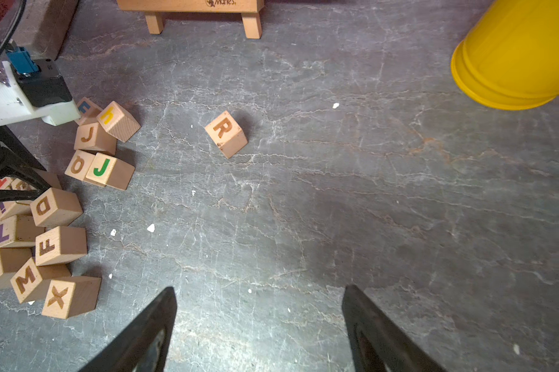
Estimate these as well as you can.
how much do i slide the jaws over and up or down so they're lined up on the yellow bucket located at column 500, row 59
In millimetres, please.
right by 199 mm / up by 95 mm
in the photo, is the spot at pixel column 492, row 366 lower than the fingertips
yes
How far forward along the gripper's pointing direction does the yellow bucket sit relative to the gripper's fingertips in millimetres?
about 135 mm
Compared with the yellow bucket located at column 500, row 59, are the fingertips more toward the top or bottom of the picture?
bottom
